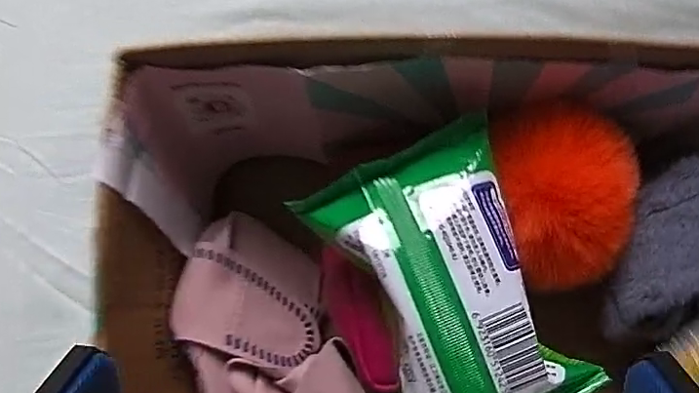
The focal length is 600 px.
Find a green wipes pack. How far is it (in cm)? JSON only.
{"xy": [452, 309], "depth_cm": 18.8}
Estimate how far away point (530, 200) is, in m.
0.201
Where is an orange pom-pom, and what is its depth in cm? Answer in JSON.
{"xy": [564, 197], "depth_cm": 19.9}
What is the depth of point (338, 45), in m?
0.191
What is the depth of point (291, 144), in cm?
25.0
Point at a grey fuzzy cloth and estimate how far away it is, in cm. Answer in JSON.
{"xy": [696, 241], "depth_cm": 20.3}
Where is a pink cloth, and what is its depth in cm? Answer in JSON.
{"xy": [267, 358], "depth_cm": 21.5}
